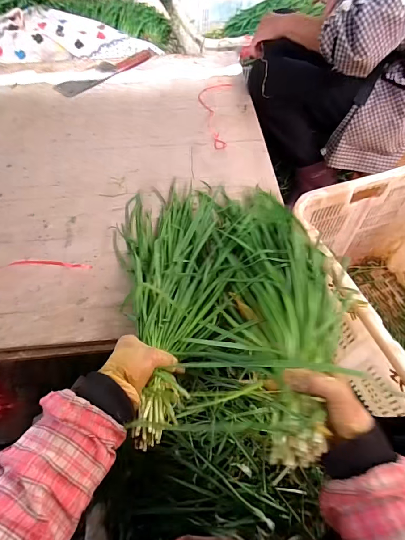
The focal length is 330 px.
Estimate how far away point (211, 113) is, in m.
0.820
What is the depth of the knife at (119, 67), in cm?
93.8
